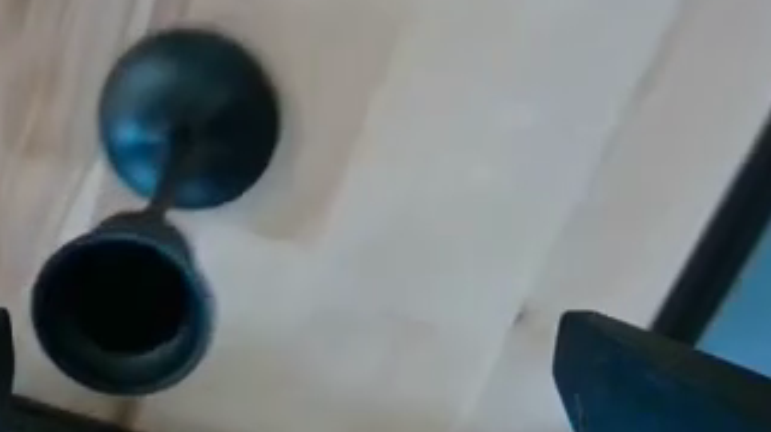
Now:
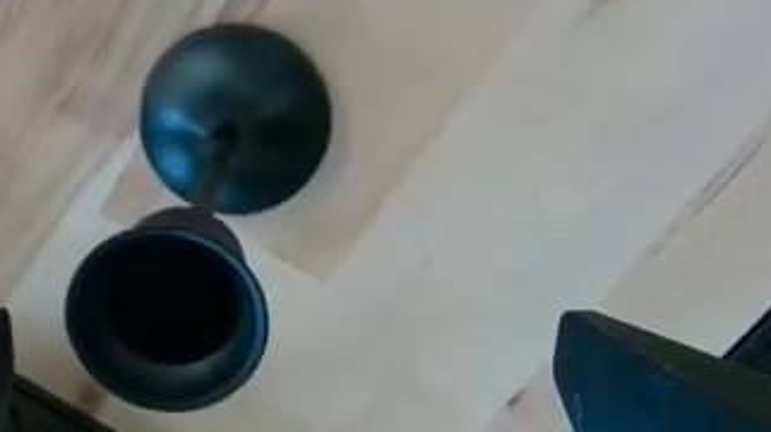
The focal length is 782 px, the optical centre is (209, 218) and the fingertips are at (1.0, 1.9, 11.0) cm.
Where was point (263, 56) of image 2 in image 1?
[196, 56]
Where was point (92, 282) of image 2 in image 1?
[50, 294]
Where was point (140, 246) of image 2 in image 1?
[85, 255]
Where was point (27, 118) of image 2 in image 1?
out of view
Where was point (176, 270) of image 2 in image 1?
[127, 270]
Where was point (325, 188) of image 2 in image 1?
[288, 165]
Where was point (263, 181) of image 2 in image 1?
[227, 171]
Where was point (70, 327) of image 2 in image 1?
[43, 340]
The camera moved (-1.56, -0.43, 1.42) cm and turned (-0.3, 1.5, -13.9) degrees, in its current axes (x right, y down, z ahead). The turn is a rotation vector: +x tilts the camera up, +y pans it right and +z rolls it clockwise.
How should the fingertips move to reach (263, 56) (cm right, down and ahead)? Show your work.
Same point in image 1: (196, 56)
Lens distortion: small
Corrected for the turn = (196, 56) rotated by (0.3, -1.5, 13.9) degrees = (216, 51)
Parallax in x = 216 - 263 = -47 px
Pixels from centre = 216 - 209 = 7 px
Depth = (focal length · move right - pixels from centre · move ahead) / parallax = (782 · (-1.56) - 7 · 1.42) / (-47) = (-1219.92 - 9.94) / (-47) = -1229.86 / (-47) = 26.2 cm
Right of the camera = (x - centre x) · depth / focal length = (263 - 209) · 26.2 / 782 = 1.8 cm
Down from the camera = (y - centre y) · depth / focal length = (56 - 218) · 26.2 / 782 = -5.4 cm
From the fingertips = (right, down, depth) - fingertips = (1.8, -5.4, 26.2) - (1.0, 1.9, 11.0) = (0.8, -7.3, 15.2) cm
Between the fingers? no
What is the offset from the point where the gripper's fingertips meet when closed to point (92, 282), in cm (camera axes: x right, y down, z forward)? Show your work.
Same point in image 1: (50, 294)
Lens distortion: small
Corrected for the turn = (50, 294) rotated by (0.3, -1.5, 13.9) degrees = (16, 247)
Parallax in x = 16 - 92 = -76 px
Pixels from centre = 16 - 209 = -193 px
Depth = (focal length · move right - pixels from centre · move ahead) / parallax = (782 · (-1.56) - (-193) · 1.42) / (-76) = (-1219.92 - (-274.06)) / (-76) = -945.86 / (-76) = 12.4 cm
Right of the camera = (x - centre x) · depth / focal length = (92 - 209) · 12.4 / 782 = -1.9 cm
Down from the camera = (y - centre y) · depth / focal length = (282 - 218) · 12.4 / 782 = 1.0 cm
From the fingertips = (right, down, depth) - fingertips = (-1.9, 1.0, 12.4) - (1.0, 1.9, 11.0) = (-2.9, -0.9, 1.4) cm
Between the fingers? no
